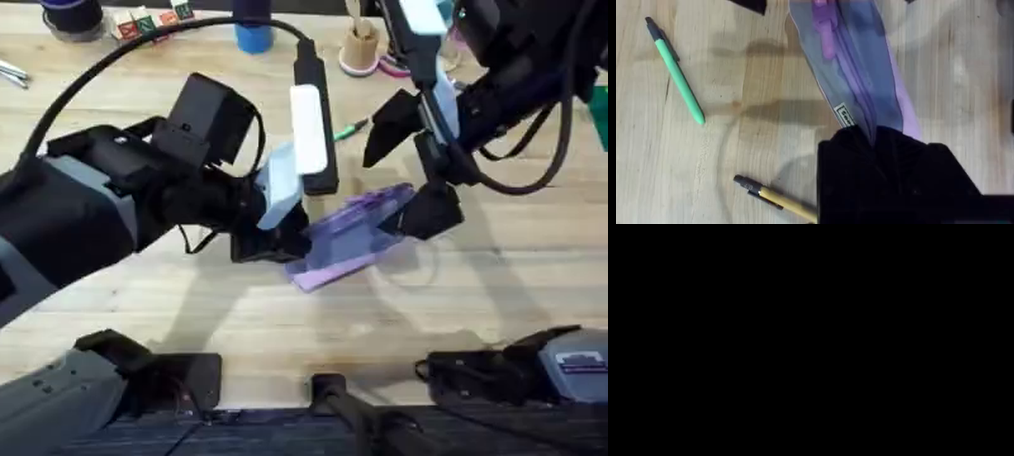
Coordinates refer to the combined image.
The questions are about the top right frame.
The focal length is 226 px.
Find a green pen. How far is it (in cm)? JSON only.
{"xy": [676, 71], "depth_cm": 26.6}
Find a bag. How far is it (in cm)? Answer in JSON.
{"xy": [855, 68], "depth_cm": 18.5}
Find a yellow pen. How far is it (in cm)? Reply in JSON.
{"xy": [779, 199], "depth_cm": 25.1}
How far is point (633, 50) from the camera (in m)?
0.276
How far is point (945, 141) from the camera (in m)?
0.262
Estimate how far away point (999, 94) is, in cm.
26.7
